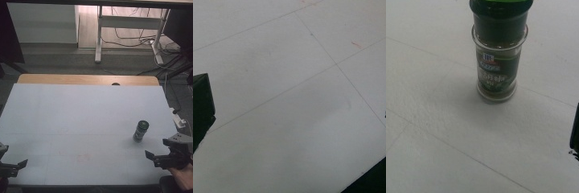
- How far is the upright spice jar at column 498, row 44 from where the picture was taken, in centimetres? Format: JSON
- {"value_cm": 14.9}
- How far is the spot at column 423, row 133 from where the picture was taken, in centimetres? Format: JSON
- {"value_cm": 19.6}
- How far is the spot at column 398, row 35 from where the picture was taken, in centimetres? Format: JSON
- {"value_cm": 27.9}
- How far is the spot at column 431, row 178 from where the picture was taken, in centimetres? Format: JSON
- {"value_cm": 17.2}
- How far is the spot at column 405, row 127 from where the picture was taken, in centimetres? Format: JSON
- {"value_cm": 19.9}
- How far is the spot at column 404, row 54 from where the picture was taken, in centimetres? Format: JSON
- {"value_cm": 25.7}
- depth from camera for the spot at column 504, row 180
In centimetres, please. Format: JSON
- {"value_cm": 17.2}
